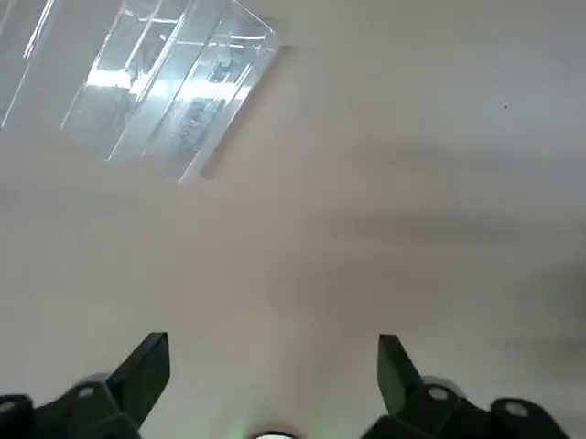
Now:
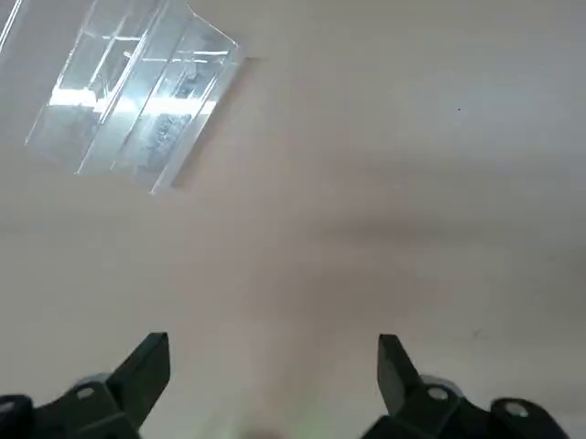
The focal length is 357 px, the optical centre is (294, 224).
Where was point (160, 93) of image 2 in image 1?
[195, 77]
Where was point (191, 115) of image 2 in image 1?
[225, 101]
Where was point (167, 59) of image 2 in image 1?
[203, 43]
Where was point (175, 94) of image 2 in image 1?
[209, 79]
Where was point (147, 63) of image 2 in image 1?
[184, 46]
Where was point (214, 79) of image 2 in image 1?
[250, 64]
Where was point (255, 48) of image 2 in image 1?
[293, 34]
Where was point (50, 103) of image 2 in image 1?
[87, 86]
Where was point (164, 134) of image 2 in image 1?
[194, 122]
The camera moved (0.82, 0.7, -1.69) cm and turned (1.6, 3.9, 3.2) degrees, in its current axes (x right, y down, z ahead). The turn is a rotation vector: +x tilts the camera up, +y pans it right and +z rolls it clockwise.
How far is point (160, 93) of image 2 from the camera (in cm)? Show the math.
Match in image 1: (195, 77)
Lens distortion: small
Corrected for the turn = (195, 77) rotated by (-1.6, -3.9, -3.2) degrees = (162, 92)
Shift in x = 162 − 160 = 2 px, too small to triangulate
Estimated depth ≈ 52.0 cm
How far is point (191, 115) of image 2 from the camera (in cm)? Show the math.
Match in image 1: (225, 101)
Lens distortion: small
Corrected for the turn = (225, 101) rotated by (-1.6, -3.9, -3.2) degrees = (194, 115)
Shift in x = 194 − 191 = 3 px, too small to triangulate
Estimated depth ≈ 52.9 cm
